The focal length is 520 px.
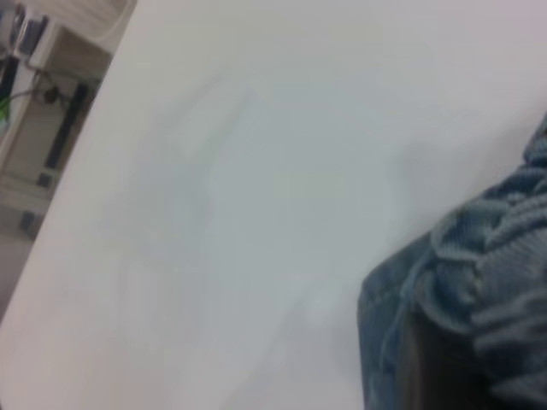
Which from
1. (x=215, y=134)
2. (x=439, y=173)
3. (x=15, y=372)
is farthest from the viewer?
(x=15, y=372)

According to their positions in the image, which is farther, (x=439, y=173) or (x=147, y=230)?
(x=147, y=230)

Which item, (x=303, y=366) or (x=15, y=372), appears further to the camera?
(x=15, y=372)

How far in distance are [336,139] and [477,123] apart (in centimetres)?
8.3

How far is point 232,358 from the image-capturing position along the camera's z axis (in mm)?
320

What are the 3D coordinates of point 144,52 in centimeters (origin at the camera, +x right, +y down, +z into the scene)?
(-12.5, -15.7, 52.5)

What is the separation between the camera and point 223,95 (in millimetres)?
403

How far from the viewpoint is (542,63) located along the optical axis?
0.745 ft

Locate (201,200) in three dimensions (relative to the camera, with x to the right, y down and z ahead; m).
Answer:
(-0.051, -0.007, 0.388)

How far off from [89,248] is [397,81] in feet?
1.125

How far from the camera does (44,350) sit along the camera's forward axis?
0.509 meters

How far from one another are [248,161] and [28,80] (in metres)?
1.055

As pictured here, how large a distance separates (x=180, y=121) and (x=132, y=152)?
2.94 inches

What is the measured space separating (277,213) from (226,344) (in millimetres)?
88

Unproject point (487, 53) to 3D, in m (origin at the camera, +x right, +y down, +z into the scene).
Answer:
(0.102, -0.073, 0.245)

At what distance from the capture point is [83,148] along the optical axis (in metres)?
0.571

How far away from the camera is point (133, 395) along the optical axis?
384 mm

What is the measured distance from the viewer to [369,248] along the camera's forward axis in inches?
10.39

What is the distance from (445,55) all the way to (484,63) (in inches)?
0.89

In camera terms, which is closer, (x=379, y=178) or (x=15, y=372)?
(x=379, y=178)

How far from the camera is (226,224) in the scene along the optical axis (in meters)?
0.358

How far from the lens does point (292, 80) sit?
0.345 metres

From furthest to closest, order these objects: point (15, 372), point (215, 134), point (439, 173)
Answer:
1. point (15, 372)
2. point (215, 134)
3. point (439, 173)
